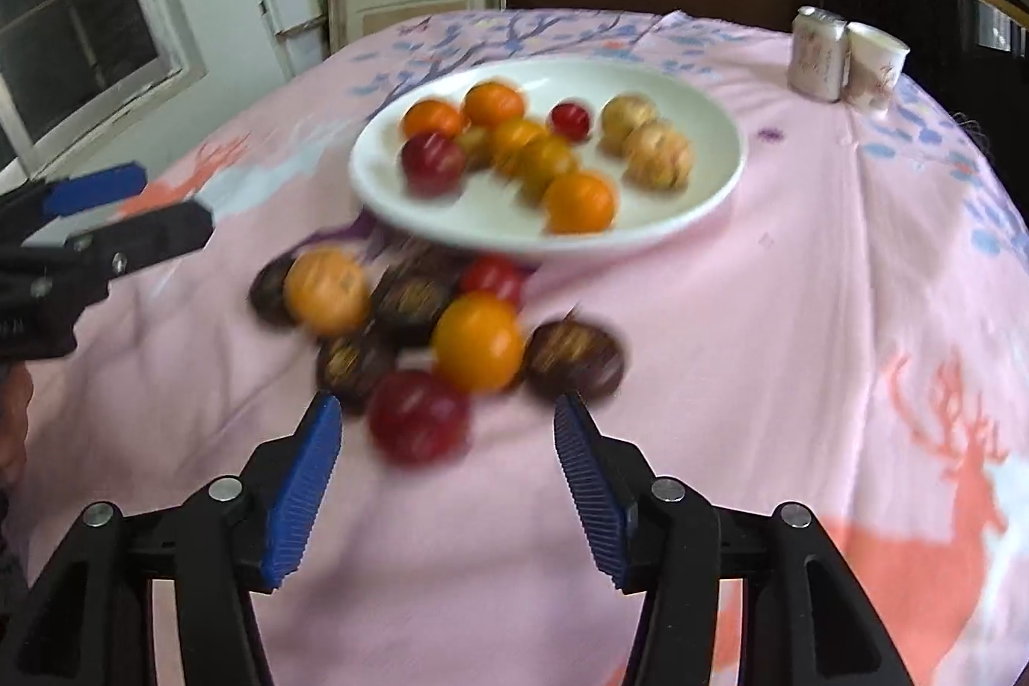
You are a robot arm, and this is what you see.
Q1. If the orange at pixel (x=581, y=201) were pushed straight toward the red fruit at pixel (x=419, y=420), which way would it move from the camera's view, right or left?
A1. Left.

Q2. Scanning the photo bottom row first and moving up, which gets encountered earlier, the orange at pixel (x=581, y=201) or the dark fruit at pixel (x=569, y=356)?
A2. The dark fruit.

